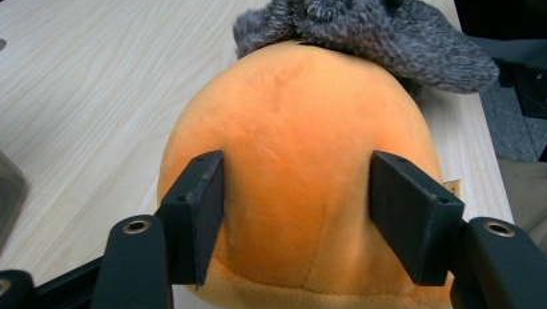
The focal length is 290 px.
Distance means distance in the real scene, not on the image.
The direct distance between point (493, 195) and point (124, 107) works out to 0.29 m.
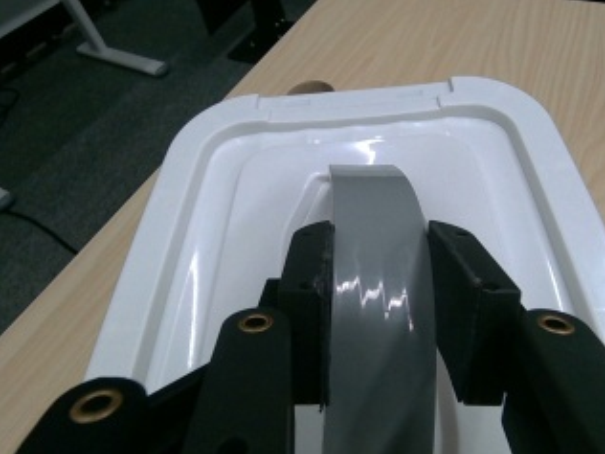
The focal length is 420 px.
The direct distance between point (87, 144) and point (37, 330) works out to 1.43 m.
